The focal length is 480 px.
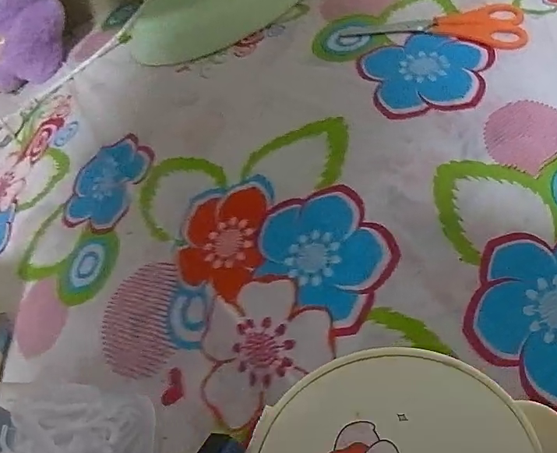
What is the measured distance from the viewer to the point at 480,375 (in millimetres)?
102

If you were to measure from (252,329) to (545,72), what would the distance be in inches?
8.80

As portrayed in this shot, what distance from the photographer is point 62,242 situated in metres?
0.309

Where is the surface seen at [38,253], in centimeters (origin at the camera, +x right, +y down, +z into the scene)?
(-17.5, 1.1, 31.6)

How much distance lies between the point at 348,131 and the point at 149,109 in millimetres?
168

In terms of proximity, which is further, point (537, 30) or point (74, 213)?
point (74, 213)

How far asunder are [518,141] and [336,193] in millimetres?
100

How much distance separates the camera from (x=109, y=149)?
347 millimetres

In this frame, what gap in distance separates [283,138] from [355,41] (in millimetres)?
98

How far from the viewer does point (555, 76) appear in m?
0.245

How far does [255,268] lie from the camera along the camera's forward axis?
0.780 feet

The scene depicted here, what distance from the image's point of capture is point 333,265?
0.223 meters

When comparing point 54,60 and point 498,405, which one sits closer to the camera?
point 498,405

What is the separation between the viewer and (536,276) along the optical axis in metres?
0.184

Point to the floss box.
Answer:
(61, 451)

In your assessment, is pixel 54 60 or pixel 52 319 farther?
pixel 54 60

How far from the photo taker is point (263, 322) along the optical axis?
21.9 cm

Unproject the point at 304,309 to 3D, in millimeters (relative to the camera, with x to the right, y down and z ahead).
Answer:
(12, 37, 216)
